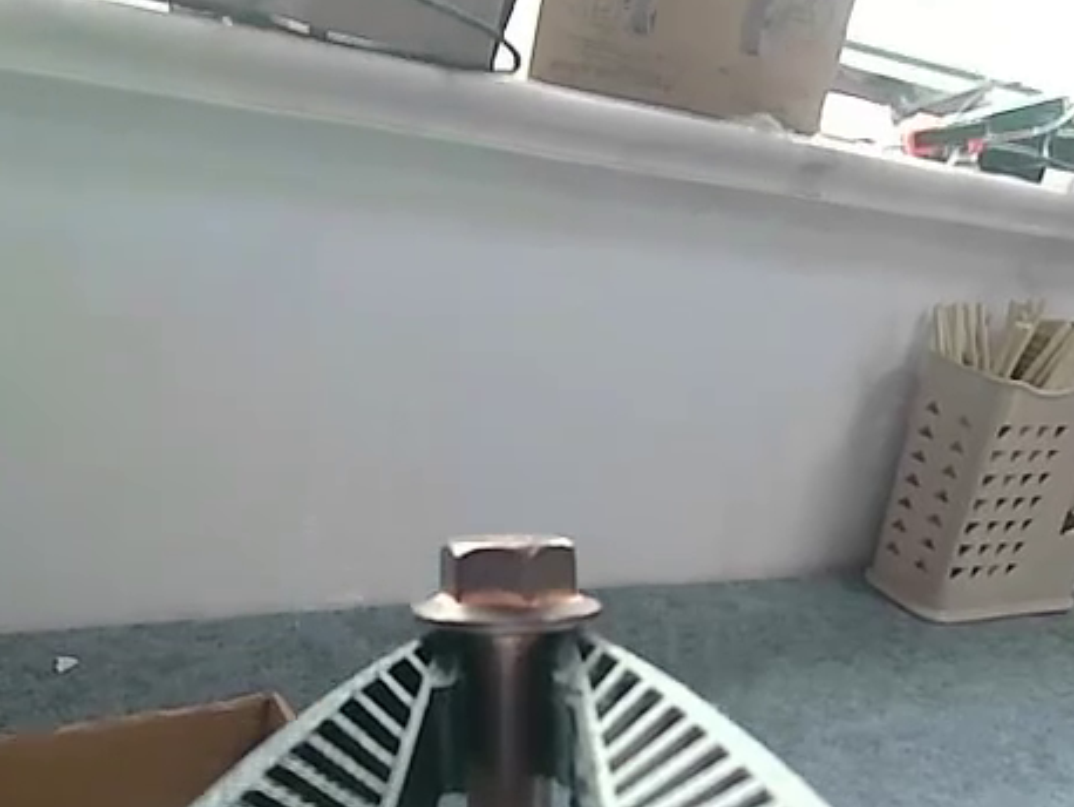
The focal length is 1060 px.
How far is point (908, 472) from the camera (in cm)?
66.9
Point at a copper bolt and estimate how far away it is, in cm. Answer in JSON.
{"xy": [507, 801], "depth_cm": 11.2}
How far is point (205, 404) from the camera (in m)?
0.467
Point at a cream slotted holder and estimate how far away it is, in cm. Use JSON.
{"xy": [1007, 484], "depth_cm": 64.1}
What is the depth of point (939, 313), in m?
0.639
